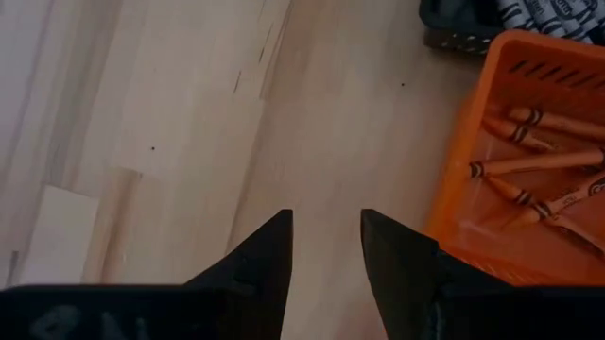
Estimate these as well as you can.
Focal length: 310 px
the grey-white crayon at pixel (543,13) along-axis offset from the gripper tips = 3.4 inches.
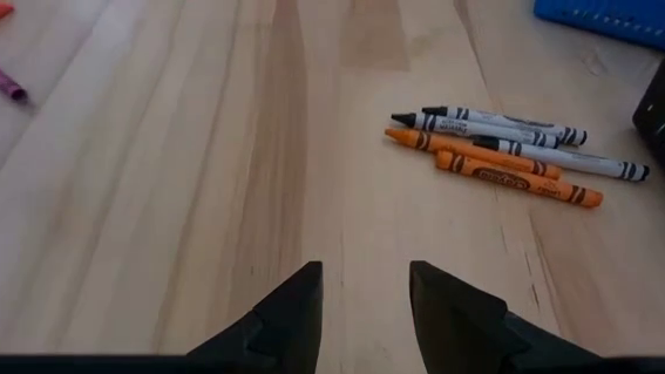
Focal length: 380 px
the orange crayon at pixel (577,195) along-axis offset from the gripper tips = 3.3 inches.
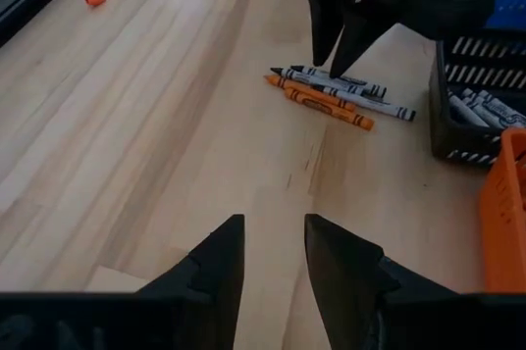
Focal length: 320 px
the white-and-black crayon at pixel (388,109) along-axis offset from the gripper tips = 7.1 inches.
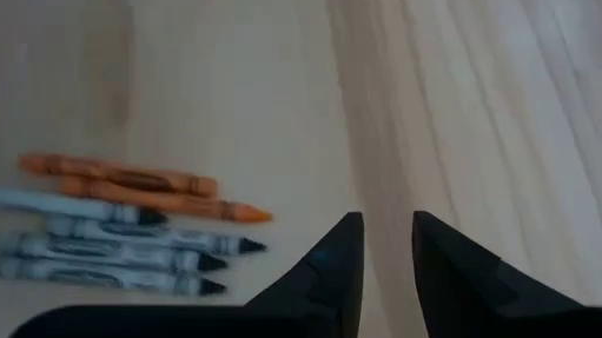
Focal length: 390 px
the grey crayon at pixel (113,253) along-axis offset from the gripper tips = 1.7 inches.
